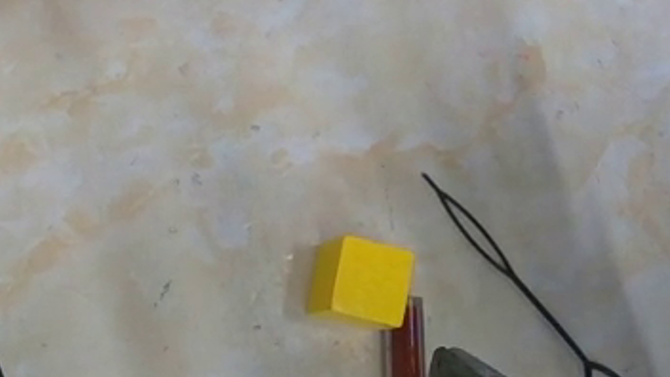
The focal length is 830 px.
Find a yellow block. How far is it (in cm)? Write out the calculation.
Pixel: (360, 267)
Endpoints: (315, 272), (408, 291)
Size in the image = √((408 − 315)² + (291 − 272)²) = 95 px
True size ≈ 3.1 cm
Distance from the camera = focal length × true size / size in the image = 830 × 3.1 / 95 = 27.1 cm
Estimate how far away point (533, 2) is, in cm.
31.7
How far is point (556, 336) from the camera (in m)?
0.302
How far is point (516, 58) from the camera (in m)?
0.313
